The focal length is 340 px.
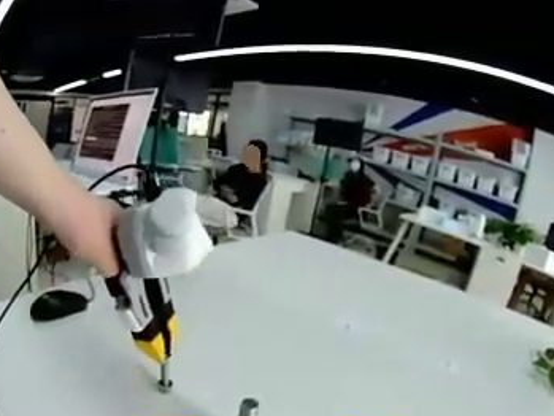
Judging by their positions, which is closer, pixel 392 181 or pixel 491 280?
pixel 491 280

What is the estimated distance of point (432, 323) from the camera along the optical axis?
71.1 centimetres

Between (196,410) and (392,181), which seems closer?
(196,410)

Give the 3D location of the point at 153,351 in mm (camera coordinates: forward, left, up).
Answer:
(318, 134, -151)

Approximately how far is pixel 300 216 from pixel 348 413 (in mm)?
3668

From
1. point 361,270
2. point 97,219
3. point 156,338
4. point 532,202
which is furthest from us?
point 532,202

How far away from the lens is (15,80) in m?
3.725

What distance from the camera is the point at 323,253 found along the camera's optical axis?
44.45 inches

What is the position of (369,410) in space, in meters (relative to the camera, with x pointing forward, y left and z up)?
(0.384, -0.132, -0.269)

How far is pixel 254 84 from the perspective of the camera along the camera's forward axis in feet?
20.123

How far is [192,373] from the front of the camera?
0.403 metres

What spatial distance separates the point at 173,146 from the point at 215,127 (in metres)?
4.417

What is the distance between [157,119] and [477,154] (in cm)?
433.5

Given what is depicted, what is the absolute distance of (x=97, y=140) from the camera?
0.826 m

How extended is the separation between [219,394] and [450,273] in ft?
13.667

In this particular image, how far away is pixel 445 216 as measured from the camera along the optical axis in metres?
2.933

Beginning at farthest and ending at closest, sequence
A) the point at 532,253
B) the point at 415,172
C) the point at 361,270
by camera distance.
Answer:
the point at 415,172 → the point at 532,253 → the point at 361,270

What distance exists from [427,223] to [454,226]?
0.288m

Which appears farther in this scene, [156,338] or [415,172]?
[415,172]

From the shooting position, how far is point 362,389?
43.0 centimetres

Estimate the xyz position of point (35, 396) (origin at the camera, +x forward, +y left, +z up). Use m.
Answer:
(0.278, 0.294, -0.212)

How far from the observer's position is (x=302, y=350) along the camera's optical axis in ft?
1.692

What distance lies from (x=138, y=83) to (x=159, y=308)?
194.2 centimetres
